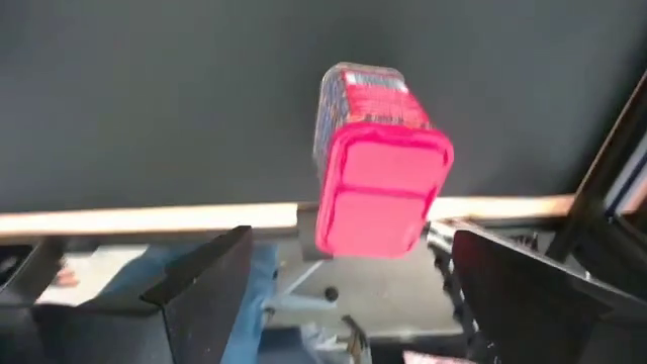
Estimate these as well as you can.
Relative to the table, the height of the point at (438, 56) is 0.0 cm.
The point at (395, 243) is 8.1 cm above the table.
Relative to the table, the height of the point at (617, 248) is 4.4 cm.
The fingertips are 10.9 cm off the table.
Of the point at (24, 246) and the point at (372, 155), the point at (24, 246) is lower.
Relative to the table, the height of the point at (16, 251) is 2.5 cm.
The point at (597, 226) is 2.3 cm above the table.
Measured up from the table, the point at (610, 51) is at 0.0 cm.
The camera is 18.6 cm above the table.
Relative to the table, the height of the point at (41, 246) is 1.9 cm.
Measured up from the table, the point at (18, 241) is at 1.6 cm.
